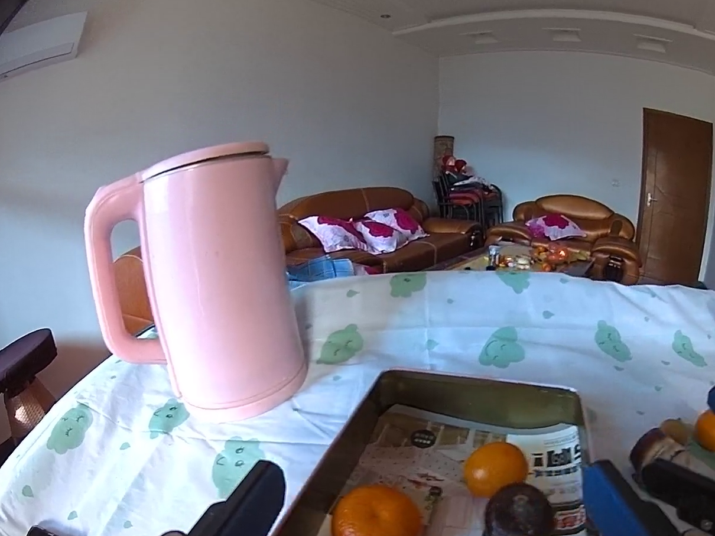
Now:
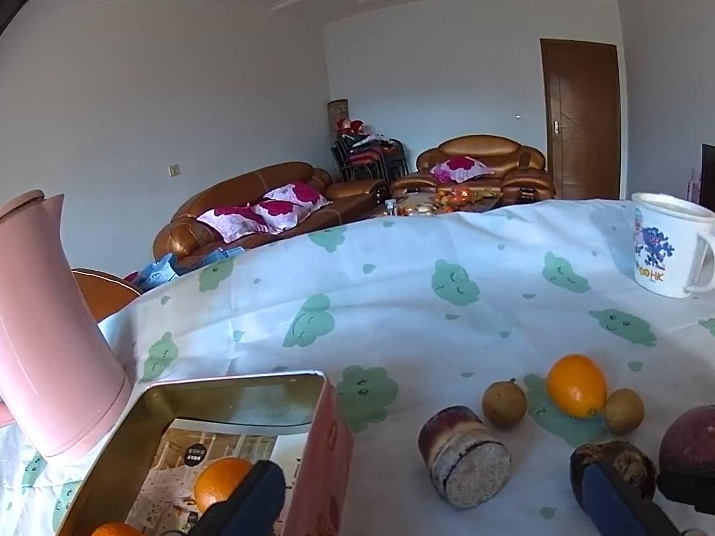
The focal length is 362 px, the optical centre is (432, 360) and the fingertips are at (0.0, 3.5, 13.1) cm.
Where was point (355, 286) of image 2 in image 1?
[536, 327]
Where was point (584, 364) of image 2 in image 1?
out of view
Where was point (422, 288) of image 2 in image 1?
[589, 340]
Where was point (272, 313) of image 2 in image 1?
[465, 332]
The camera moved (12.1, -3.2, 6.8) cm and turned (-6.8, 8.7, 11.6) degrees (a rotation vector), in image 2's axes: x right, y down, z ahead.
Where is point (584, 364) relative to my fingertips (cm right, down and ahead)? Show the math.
In image 1: out of view, so can't triangulate
Depth by eye ~ 19.7 cm
Right of the camera ~ 8.8 cm
Down from the camera ~ 0.3 cm
Offset = (right, down, depth) - fingertips = (8.8, 0.3, 19.7) - (0.0, 3.5, 13.1) = (8.8, -3.2, 6.6) cm
Between the fingers? no
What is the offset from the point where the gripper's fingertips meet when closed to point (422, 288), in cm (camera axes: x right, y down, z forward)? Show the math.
In image 1: (589, 340)
Lens distortion: too large to triangulate
Depth by eye ~ 35.2 cm
Right of the camera = (x - centre x) * depth / focal length = (422 - 432) * 35.2 / 362 = -1.0 cm
Down from the camera = (y - centre y) * depth / focal length = (288 - 360) * 35.2 / 362 = -7.0 cm
Offset = (right, down, depth) - fingertips = (-1.0, -7.0, 35.2) - (0.0, 3.5, 13.1) = (-1.0, -10.5, 22.1) cm
Between the fingers? no
